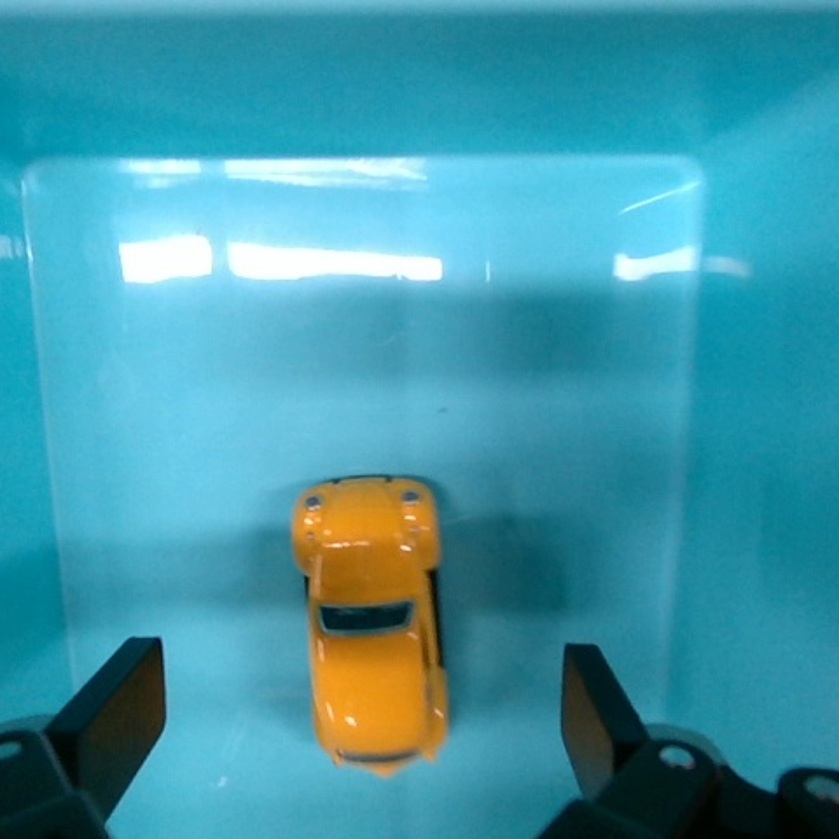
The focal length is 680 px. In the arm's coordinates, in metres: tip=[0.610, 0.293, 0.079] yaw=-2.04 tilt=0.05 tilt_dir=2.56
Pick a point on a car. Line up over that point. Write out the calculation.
Car: at (373, 638)
Going straight down, the gripper lands at: (375, 602)
Gap right in the picture: about 0.000 m
Gap up in the picture: about -0.010 m
Picture right, in the arm's axes = (cos(yaw), sin(yaw)) = (cos(-2.04), sin(-2.04)) = (-0.452, -0.892)
Picture up, in the arm's axes = (-sin(yaw), cos(yaw)) = (0.892, -0.452)
Move = gap right * picture right + gap up * picture up = 0.000 * (-0.452, -0.892) + (-0.010) * (0.892, -0.452) = (-0.009, 0.005) m
New position = tip + move = (0.610, 0.293) + (-0.009, 0.005) = (0.601, 0.298) m
Length of the move = sqrt((-0.009)^2 + 0.005^2) = 0.010 m
Lined up before moving (within 0.02 m)? 0.010 < 0.02, so yes
